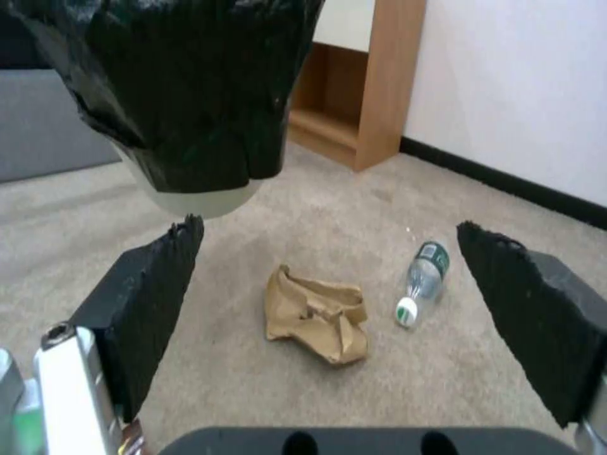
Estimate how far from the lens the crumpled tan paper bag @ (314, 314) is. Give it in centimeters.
around 44.4 centimetres
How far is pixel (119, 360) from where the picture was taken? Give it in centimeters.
around 7.3 centimetres
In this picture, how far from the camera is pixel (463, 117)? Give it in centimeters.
around 105.3 centimetres
